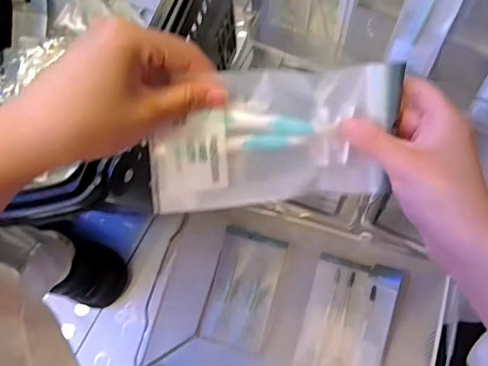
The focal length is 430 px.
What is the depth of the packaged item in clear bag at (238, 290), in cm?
69.3
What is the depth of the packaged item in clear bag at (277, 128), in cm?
28.4
